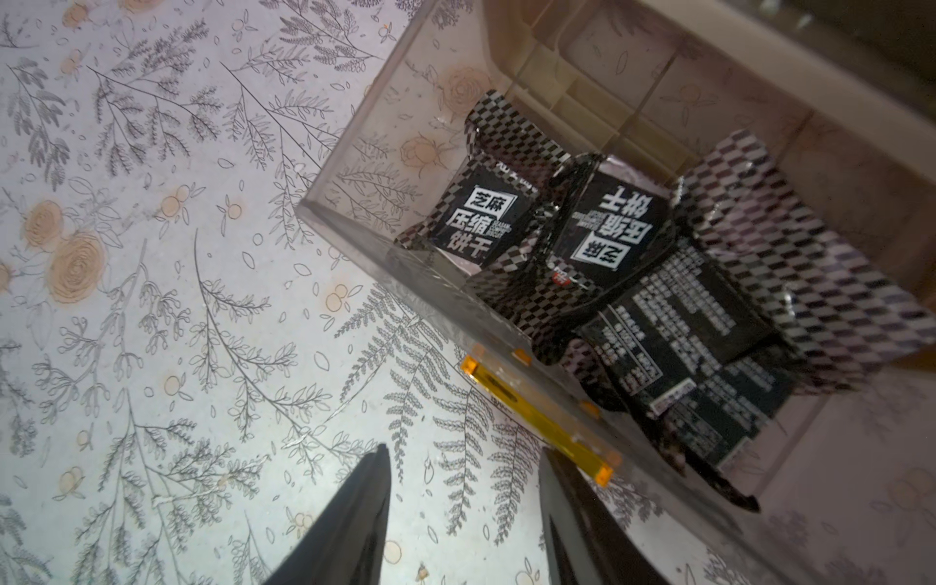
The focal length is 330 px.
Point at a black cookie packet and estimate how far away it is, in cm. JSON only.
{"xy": [482, 224], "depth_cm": 12.9}
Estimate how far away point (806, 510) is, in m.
0.123
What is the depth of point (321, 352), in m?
0.160
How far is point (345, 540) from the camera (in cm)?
7.1
